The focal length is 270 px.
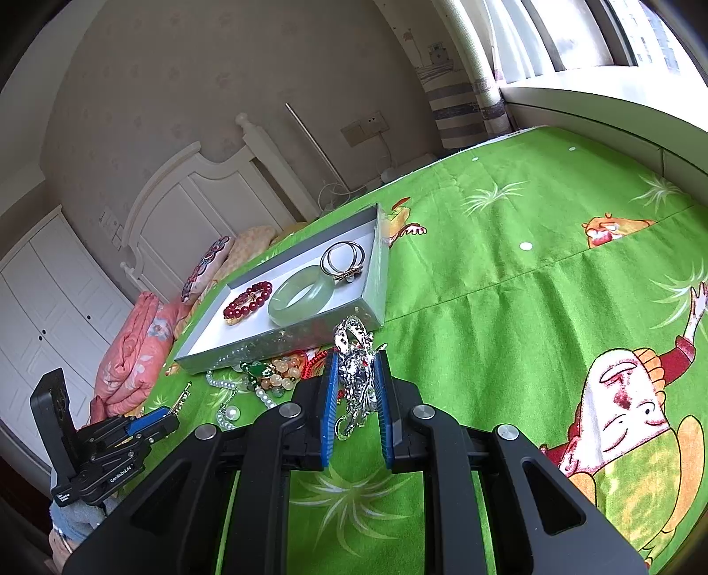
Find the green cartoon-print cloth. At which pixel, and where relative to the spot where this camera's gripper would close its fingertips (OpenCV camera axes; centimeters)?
[509,287], offset (9.9, -4.0, 2.9)

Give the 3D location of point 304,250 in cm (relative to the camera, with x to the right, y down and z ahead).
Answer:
(-7.1, -5.8, 36.4)

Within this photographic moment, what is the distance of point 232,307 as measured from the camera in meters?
0.369

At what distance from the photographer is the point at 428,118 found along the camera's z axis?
2.874ft

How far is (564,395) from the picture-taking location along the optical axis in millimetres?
95

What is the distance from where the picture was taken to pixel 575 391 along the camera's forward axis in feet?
0.302

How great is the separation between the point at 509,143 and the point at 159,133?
1486 millimetres

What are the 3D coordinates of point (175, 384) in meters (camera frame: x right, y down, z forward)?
(-0.288, 0.146, 0.346)

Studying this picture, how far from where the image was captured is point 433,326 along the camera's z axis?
6.86 inches

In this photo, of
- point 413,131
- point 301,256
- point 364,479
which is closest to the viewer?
point 364,479

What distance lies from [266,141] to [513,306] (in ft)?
3.701

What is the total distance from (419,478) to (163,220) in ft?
5.467

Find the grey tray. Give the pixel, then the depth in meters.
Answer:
[374, 283], 0.204 meters

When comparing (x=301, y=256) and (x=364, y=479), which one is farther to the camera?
(x=301, y=256)

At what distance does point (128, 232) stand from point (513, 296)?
197.3 centimetres

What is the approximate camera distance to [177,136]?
948mm

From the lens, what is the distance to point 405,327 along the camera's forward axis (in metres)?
0.190

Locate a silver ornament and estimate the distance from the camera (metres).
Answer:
(354, 371), 0.122 metres

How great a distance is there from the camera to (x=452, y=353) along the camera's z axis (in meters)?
0.152

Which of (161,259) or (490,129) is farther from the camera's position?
(161,259)
